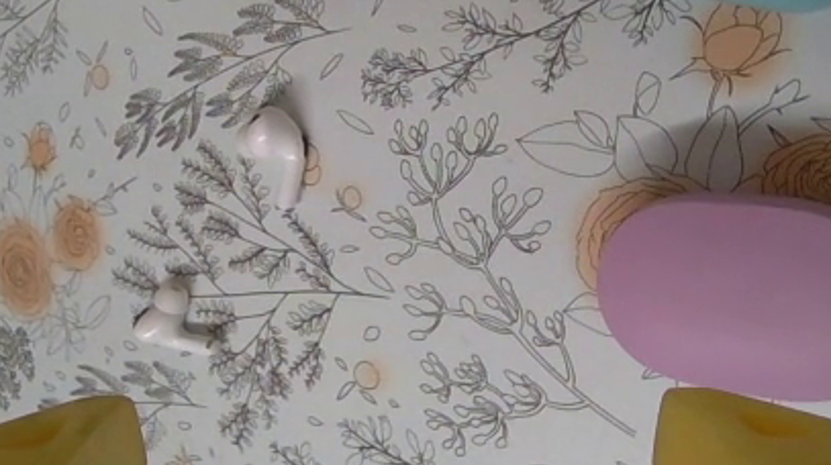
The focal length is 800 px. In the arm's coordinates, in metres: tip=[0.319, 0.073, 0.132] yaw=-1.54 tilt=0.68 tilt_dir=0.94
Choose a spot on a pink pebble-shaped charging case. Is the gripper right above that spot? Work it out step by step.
Pink pebble-shaped charging case: pixel (772, 298)
Where the gripper would land: (632, 270)
Offset right in the picture: about 0.028 m
Offset up in the picture: about -0.004 m
Picture right, in the arm's axes = (cos(yaw), sin(yaw)) = (cos(-1.54), sin(-1.54)) = (0.031, -1.000)
Picture up, in the arm's axes = (-sin(yaw), cos(yaw)) = (1.000, 0.031)
Move = offset right * picture right + offset up * picture up = 0.028 * (0.031, -1.000) + (-0.004) * (1.000, 0.031) = (-0.003, -0.028) m
Goal = tip + move = (0.319, 0.073) + (-0.003, -0.028) = (0.316, 0.045) m
Length of the move = sqrt((-0.003)^2 + (-0.028)^2) = 0.028 m
Lined up (within 0.02 m)? 0.028 >= 0.02, so no
